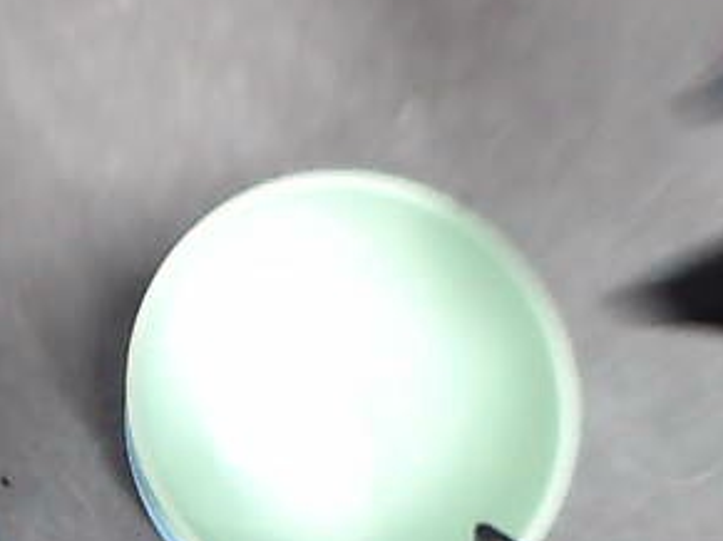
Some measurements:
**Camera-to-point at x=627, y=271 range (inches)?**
19.1 inches

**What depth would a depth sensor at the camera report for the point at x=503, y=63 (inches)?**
20.4 inches

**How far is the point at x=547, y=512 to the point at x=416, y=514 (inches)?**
2.0 inches

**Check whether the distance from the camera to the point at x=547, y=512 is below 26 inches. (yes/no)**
Yes

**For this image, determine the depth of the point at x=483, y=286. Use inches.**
15.5 inches

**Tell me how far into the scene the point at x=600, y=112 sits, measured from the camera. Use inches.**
20.4 inches

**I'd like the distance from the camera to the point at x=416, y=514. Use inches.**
15.2 inches

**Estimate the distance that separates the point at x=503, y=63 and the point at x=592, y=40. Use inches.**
1.8 inches

